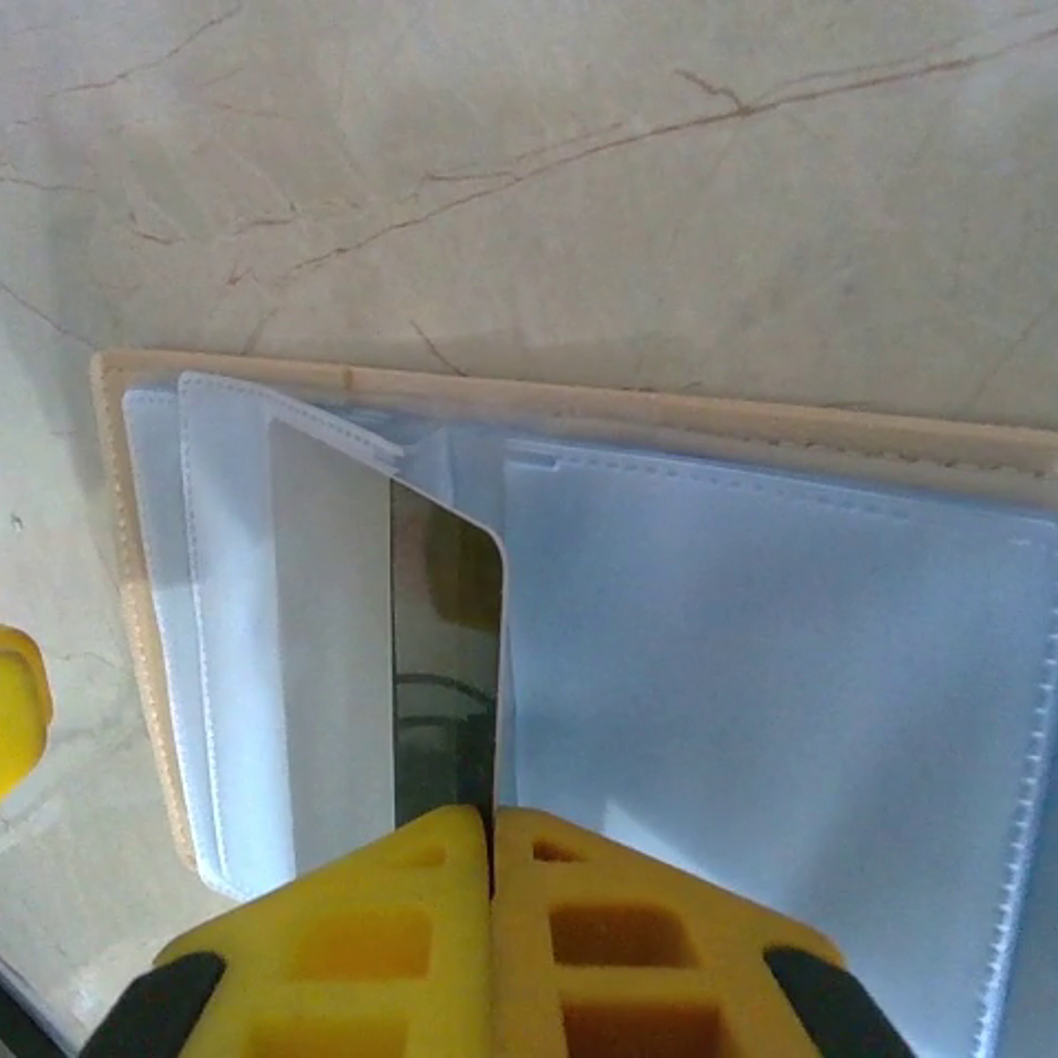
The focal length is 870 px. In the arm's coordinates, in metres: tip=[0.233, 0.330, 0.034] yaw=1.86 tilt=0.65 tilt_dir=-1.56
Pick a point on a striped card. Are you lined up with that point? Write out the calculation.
Striped card: pixel (446, 662)
Going straight down, the gripper lands at: (575, 782)
Error right in the image: about -0.021 m
Error up in the image: about 0.011 m
Image right, in the arm's axes = (cos(yaw), sin(yaw)) = (cos(1.86), sin(1.86)) = (-0.285, 0.958)
Image up, in the arm's axes = (-sin(yaw), cos(yaw)) = (-0.958, -0.285)
Move = error right * image right + error up * image up = -0.021 * (-0.285, 0.958) + 0.011 * (-0.958, -0.285) = (-0.005, -0.023) m
New position = tip + move = (0.233, 0.330) + (-0.005, -0.023) = (0.228, 0.307) m
Length of the move = sqrt((-0.005)^2 + (-0.023)^2) = 0.024 m
Lined up (within 0.02 m)? 0.024 >= 0.02, so no
